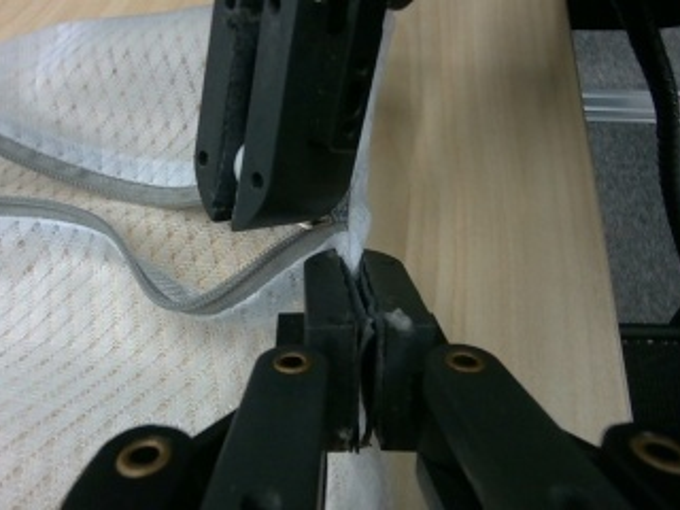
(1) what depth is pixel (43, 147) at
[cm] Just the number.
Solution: 16.1
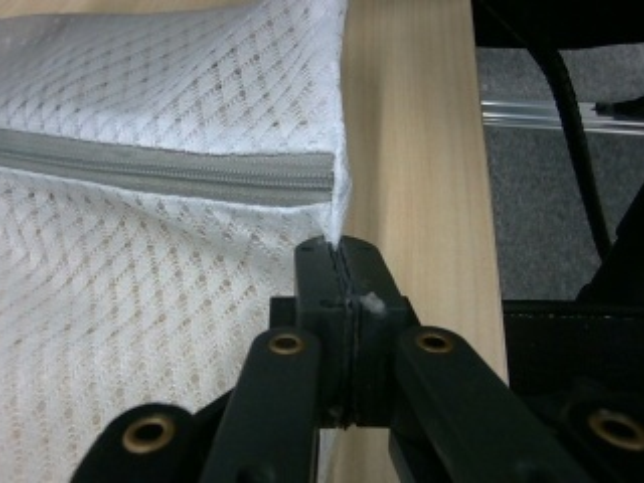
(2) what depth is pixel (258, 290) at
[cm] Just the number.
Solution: 11.0
